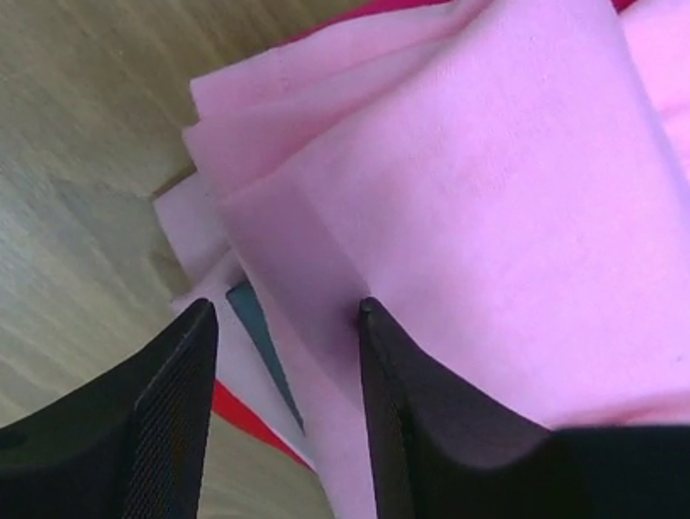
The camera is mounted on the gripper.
Input: If I drew a straight line from the light pink shirt at pixel [494, 189] to point [451, 238], how long would it be? Reply in plain English.
Output: I get 0.5 in.
Input: If I drew a straight line from point [148, 385] to point [641, 372], how long would it be? Reply in plain English.
Output: I get 5.1 in.
Input: If I drew a straight line from point [392, 445] to point [563, 373], how long would it be? Reply in plain English.
Output: I get 3.5 in.
Input: If I drew a straight line from point [53, 306] to point [70, 275], how long would it be? Reply in plain English.
Output: I get 0.5 in.
